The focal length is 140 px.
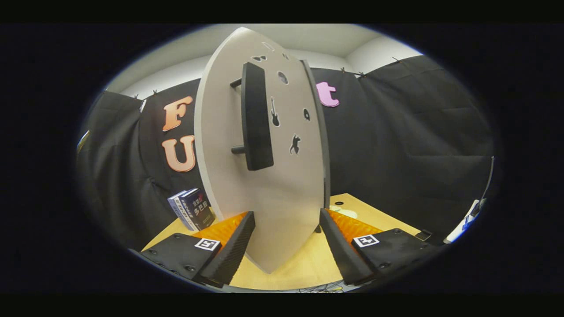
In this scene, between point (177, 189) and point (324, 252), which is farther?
point (177, 189)

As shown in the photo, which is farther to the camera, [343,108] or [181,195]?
[343,108]

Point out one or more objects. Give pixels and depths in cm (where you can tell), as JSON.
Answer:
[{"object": "yellow-wood table", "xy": [304, 264]}, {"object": "white wall", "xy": [176, 75]}, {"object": "boxed book", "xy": [192, 210], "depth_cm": 54.2}, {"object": "pale ceiling", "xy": [317, 38]}, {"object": "cabinet door", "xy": [265, 176]}]

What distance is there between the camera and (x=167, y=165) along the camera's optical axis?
0.82 m

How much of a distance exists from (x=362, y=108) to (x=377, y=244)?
3.823 ft

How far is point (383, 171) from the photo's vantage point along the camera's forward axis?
0.97 metres

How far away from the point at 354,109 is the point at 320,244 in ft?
3.36

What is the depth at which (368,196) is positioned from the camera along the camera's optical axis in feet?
3.44

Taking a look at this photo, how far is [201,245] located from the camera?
0.218ft

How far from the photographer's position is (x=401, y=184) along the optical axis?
838 mm

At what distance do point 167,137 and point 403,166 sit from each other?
1.77 meters

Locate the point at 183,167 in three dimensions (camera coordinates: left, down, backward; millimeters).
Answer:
(715, 30, -842)

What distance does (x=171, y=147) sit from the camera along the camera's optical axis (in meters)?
0.81

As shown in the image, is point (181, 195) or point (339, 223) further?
point (181, 195)

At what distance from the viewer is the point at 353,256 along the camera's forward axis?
6.2cm

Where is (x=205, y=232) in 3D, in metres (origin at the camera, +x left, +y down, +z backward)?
(0.065, 0.064, -0.091)

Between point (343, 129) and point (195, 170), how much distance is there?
3.552 feet

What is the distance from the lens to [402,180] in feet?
2.71
